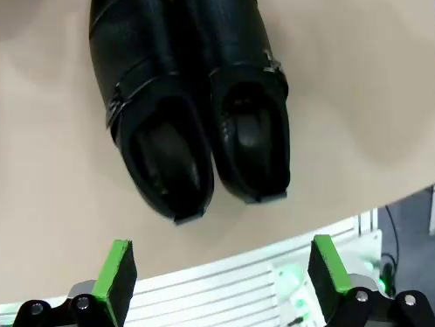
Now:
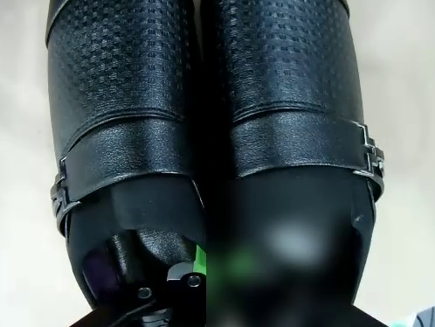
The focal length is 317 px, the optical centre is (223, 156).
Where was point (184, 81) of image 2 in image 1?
[176, 42]
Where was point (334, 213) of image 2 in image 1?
[251, 82]
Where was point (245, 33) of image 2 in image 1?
[202, 17]
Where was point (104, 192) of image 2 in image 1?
[144, 89]
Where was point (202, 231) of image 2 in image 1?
[193, 98]
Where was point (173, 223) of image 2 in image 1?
[180, 94]
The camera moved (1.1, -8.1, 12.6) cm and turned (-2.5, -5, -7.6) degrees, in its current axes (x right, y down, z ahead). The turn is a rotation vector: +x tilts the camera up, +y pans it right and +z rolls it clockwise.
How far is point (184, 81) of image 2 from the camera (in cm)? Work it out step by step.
Same point in image 1: (176, 42)
Lens distortion: too large to triangulate
Depth ≈ 12.6 cm
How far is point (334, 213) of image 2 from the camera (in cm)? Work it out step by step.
Same point in image 1: (251, 82)
Lens distortion: too large to triangulate
Depth ≈ 10.2 cm
